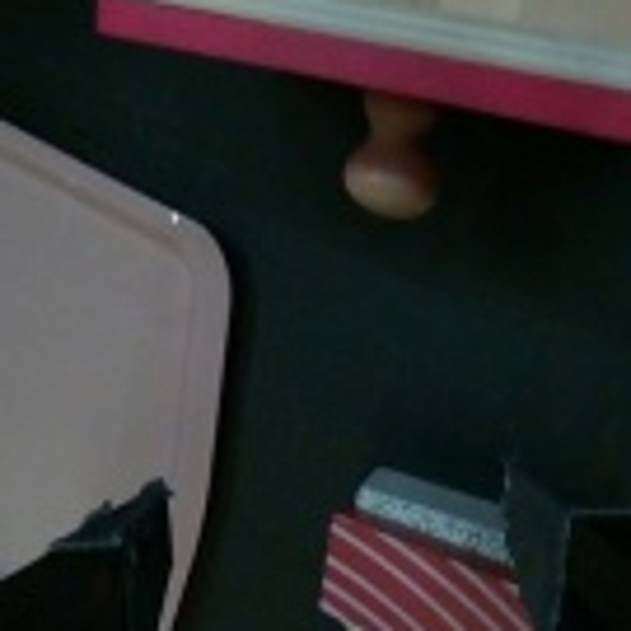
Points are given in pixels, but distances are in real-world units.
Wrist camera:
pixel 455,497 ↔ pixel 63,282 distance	17.4 cm
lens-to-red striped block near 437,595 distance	20.9 cm
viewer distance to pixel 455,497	23.6 cm
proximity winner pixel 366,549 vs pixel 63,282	pixel 366,549
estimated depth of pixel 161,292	28.7 cm
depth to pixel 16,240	31.4 cm
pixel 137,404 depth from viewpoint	29.4 cm
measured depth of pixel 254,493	27.6 cm
